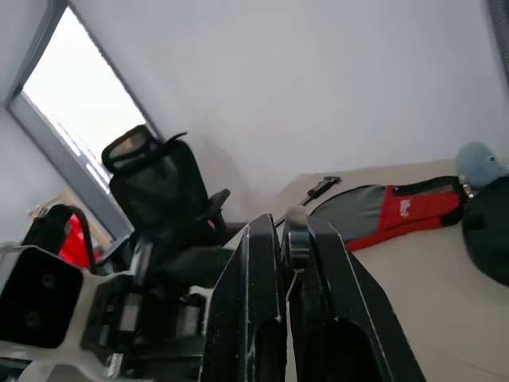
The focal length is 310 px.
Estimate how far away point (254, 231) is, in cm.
8.1
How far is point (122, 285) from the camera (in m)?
0.176
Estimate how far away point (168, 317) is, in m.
0.180
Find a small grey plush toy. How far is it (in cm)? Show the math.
Pixel: (478, 163)
Endpoints: (460, 149), (492, 181)
Apparent span = √((492 − 460)² + (181 − 149)²) = 45 px
Real span ≈ 6.5 cm
Distance = focal length × real span ÷ apparent span = 310 × 6.5 ÷ 45 = 44.8 cm
